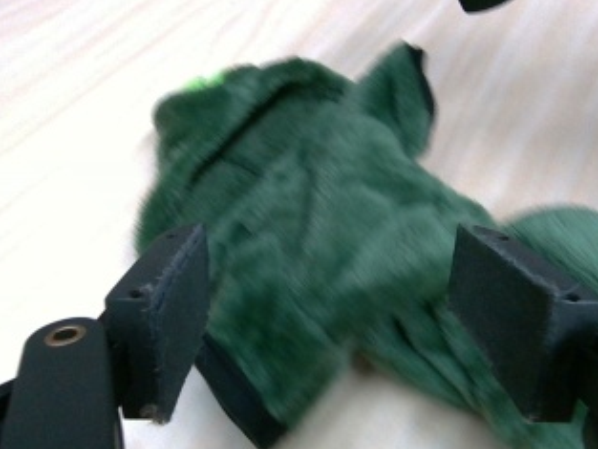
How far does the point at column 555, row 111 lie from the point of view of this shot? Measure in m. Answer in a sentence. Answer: The point at column 555, row 111 sits about 0.250 m away.
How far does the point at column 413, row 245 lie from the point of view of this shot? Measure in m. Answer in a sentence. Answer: The point at column 413, row 245 sits about 0.144 m away.
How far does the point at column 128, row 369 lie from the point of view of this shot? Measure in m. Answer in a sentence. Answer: The point at column 128, row 369 sits about 0.069 m away.
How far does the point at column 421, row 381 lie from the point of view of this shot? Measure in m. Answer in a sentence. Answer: The point at column 421, row 381 sits about 0.158 m away.
